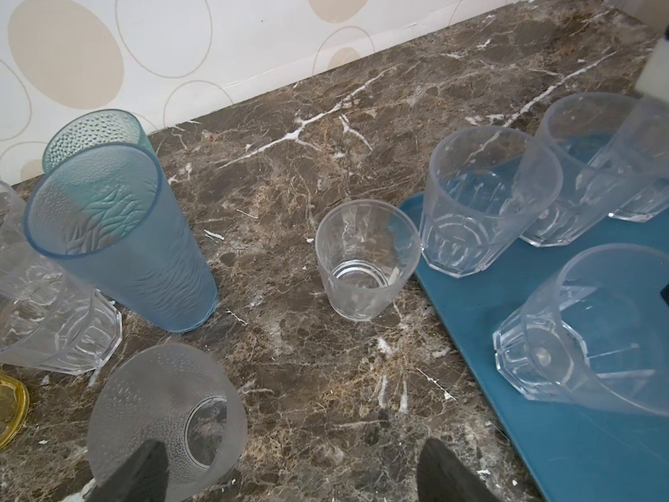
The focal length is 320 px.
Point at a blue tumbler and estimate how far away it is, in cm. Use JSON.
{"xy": [102, 220], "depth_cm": 24.2}
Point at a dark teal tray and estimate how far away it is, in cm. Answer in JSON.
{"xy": [637, 477], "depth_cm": 20.8}
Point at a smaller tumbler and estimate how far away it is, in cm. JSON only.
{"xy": [360, 255], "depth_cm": 30.1}
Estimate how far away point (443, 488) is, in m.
0.080
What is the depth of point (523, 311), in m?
0.201
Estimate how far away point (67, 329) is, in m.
0.243
